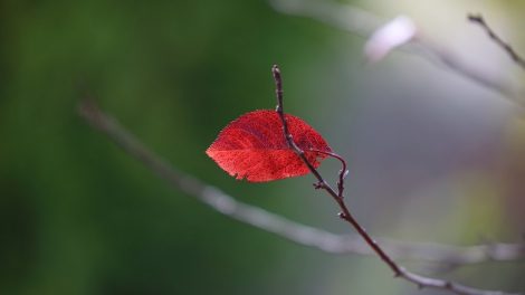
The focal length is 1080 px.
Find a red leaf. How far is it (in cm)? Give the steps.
Location: (266, 146)
Edge pixels: (206, 151), (328, 146)
Size in the image = sqrt((328 - 206)**2 + (151 - 146)**2) = 122 px
Real size ~ 4.8 cm
Depth = focal length * real size / size in the image = 1080 * 4.8 / 122 = 42.5 cm
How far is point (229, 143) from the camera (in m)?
0.421
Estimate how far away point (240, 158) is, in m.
0.422
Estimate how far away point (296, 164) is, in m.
0.423
